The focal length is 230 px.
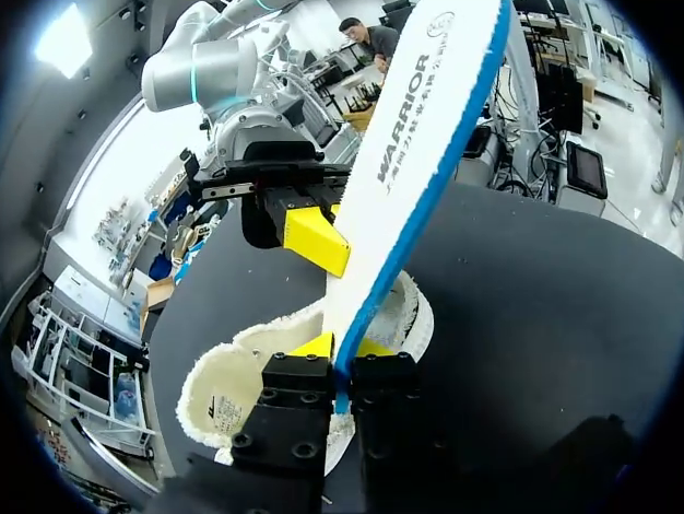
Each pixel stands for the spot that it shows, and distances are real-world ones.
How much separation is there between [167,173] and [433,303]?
4.696 metres

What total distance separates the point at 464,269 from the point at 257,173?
19.0 centimetres

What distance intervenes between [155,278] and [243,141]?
14.287 feet

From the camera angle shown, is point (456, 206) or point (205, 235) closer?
point (456, 206)

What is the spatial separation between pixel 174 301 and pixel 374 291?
63.7cm

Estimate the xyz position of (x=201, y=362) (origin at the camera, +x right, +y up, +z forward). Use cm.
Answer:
(-8.3, -6.4, 10.9)

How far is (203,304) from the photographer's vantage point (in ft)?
1.287

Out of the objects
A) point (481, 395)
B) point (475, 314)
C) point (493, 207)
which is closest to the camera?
point (481, 395)

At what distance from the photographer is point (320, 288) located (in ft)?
0.860

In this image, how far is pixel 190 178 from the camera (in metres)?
2.812

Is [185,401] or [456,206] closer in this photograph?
[185,401]

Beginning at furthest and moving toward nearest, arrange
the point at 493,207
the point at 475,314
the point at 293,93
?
the point at 293,93 → the point at 493,207 → the point at 475,314

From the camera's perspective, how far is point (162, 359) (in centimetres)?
39.6

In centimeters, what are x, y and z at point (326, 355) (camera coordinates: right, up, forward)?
(-0.7, -4.1, 9.0)

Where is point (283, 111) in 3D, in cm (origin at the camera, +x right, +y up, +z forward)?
(-34.0, 83.9, 111.3)

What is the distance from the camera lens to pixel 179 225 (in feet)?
3.464

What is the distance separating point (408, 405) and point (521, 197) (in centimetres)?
23.6

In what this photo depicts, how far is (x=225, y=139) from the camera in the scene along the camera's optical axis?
20.7 cm

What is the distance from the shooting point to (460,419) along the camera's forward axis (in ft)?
0.407

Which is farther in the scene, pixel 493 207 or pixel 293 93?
pixel 293 93

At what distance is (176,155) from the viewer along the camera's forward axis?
10.399ft

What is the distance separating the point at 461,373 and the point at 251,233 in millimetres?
213

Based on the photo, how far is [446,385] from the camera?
0.146 metres
